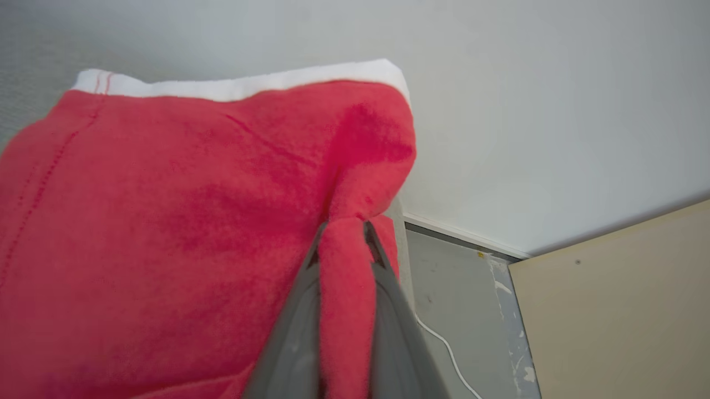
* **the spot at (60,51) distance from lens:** 8.3 inches
